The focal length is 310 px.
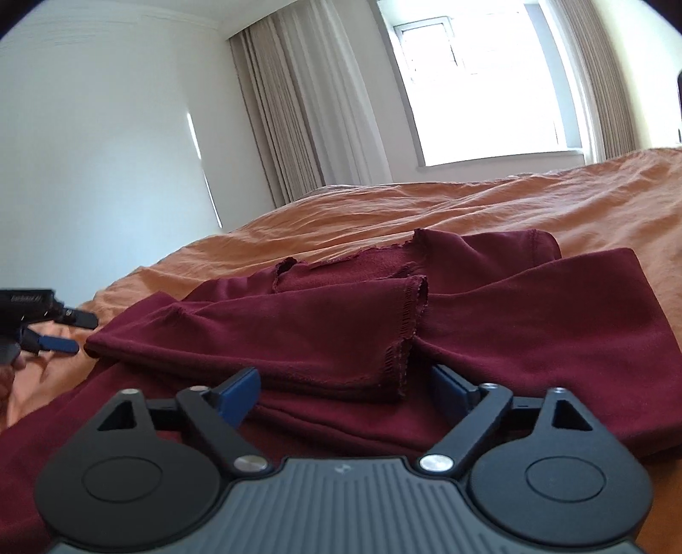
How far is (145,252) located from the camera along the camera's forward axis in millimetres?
1599

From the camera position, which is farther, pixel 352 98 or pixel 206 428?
pixel 352 98

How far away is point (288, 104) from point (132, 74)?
4.569ft

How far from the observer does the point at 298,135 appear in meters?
2.48

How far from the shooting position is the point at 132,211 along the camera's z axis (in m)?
1.51

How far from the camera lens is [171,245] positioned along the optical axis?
177.9cm

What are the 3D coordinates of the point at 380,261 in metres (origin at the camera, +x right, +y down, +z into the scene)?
(0.032, -0.030, 0.276)

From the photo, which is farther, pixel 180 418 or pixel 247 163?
pixel 247 163

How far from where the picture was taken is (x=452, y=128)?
2640 mm

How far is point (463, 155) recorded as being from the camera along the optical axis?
2.60 m

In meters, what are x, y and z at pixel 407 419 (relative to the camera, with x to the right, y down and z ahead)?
(0.026, 0.050, 0.118)

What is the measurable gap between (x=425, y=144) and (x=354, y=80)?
80.0 centimetres

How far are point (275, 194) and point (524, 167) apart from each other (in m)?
2.20

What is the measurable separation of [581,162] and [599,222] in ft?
8.15

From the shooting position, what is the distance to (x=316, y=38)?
2.03 meters

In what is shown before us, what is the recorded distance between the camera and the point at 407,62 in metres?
2.55

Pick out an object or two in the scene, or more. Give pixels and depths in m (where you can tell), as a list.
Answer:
- bright window [481, 85]
- orange bedsheet [554, 200]: 0.365 m
- dark red garment [489, 323]: 0.151 m

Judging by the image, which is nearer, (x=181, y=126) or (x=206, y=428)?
(x=206, y=428)
